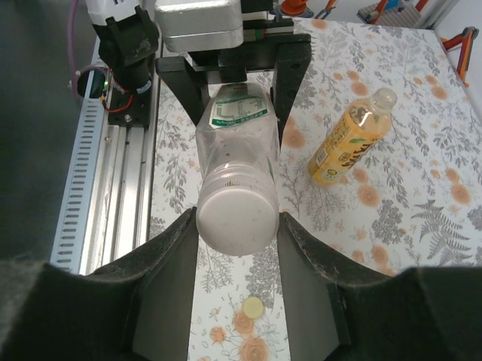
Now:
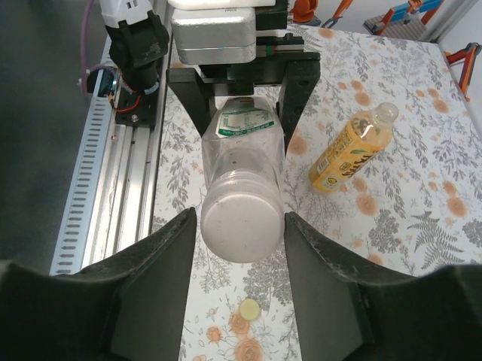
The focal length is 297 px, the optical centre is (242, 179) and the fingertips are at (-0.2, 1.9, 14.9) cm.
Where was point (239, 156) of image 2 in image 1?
[233, 148]
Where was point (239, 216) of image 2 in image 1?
[234, 211]
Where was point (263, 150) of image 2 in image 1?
[257, 140]
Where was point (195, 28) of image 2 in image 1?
[179, 13]
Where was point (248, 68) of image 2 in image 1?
[239, 53]
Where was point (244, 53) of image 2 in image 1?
[231, 38]
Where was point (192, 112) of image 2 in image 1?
[184, 102]
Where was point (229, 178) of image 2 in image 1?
[223, 171]
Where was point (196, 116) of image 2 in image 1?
[188, 106]
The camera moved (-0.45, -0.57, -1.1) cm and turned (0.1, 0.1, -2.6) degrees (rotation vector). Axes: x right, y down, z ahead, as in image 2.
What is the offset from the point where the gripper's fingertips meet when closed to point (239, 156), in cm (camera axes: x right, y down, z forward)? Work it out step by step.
Same point in image 1: (233, 148)
Lens distortion: small
Without the rotation = (233, 148) rotated by (-0.1, -0.1, 2.6) degrees = (234, 148)
Shift in y = 148 − 156 = -8 px, too small to triangulate
Depth ≈ 17.3 cm
Right of the camera = (x − centre x) × depth ÷ focal length = (239 − 242) × 17.3 ÷ 297 = -0.2 cm
Down from the camera = (y − centre y) × depth ÷ focal length = (156 − 179) × 17.3 ÷ 297 = -1.3 cm
From the fingertips = (right, down, depth) − fingertips = (-0.2, -1.3, 17.3) − (-0.2, 1.9, 14.9) = (0.0, -3.2, 2.4) cm
Between the fingers? no
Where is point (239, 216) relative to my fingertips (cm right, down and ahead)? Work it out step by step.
Same point in image 1: (234, 211)
Lens distortion: small
Without the rotation = (234, 211) rotated by (-0.1, -0.1, 2.6) degrees = (232, 211)
Shift in x = 232 − 239 = -7 px, too small to triangulate
Depth ≈ 13.2 cm
Right of the camera = (x − centre x) × depth ÷ focal length = (239 − 242) × 13.2 ÷ 297 = -0.1 cm
Down from the camera = (y − centre y) × depth ÷ focal length = (216 − 179) × 13.2 ÷ 297 = 1.6 cm
From the fingertips = (right, down, depth) − fingertips = (-0.1, 1.6, 13.2) − (-0.2, 1.9, 14.9) = (0.1, -0.3, -1.7) cm
Between the fingers? maybe
